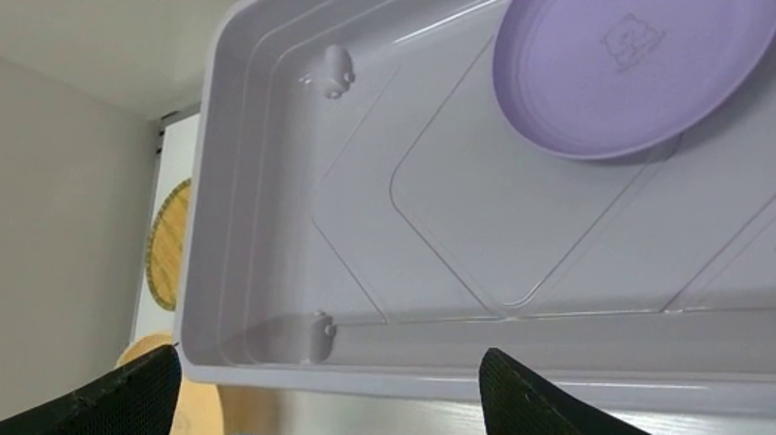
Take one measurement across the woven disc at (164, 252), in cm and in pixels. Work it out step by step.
True size ≈ 15.9 cm
Opposite edges: (158, 304), (172, 189)
Apparent size = √((172 − 158)² + (304 − 189)²) = 116 px
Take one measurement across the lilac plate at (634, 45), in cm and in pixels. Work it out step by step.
True size ≈ 19.2 cm
Opposite edges: (495, 46), (767, 46)
Apparent size = 767 − 495 = 272 px
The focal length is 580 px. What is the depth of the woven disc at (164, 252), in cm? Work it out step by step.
Distance = focal length × true size / apparent size = 580 × 15.9 / 116 = 79.5 cm
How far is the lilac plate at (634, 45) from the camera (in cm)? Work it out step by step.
Distance = focal length × true size / apparent size = 580 × 19.2 / 272 = 40.9 cm
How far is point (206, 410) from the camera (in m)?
0.658
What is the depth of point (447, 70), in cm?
53.9
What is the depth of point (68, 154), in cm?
83.7
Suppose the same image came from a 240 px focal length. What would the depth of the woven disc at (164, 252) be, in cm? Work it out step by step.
Distance = focal length × true size / apparent size = 240 × 15.9 / 116 = 32.9 cm
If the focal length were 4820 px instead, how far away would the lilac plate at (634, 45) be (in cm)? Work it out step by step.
Distance = focal length × true size / apparent size = 4820 × 19.2 / 272 = 340.2 cm
